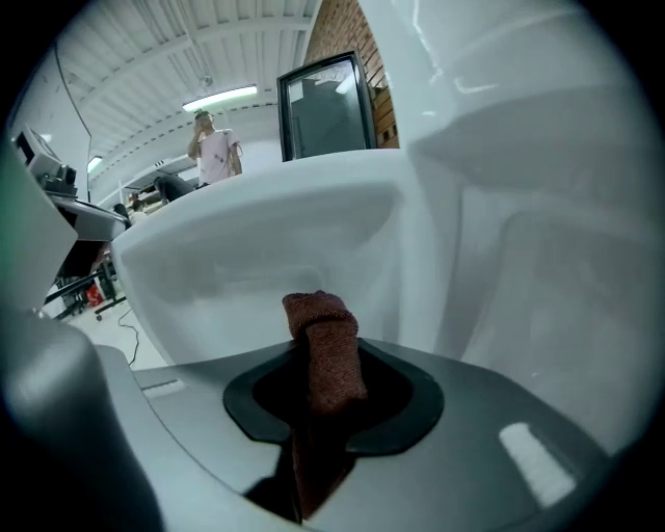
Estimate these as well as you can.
**Does the point at (382, 355) lie beyond 200 mm of the camera?
A. No B. Yes**
A

**Which is the far one, the point at (289, 356) or the point at (223, 137)?
A. the point at (223, 137) B. the point at (289, 356)**
A

**Estimate the distance between the camera and the point at (289, 129).
A. 178 mm B. 873 mm C. 514 mm D. 303 mm**
C

**Tell me the distance from the viewpoint to the point at (298, 141).
A. 252 mm B. 535 mm**
B

**Give me the depth of the point at (396, 147).
A. 528 mm B. 893 mm C. 313 mm D. 185 mm**
A

**Looking at this photo, what's the depth of the point at (368, 137)?
A. 432 mm B. 896 mm**
A

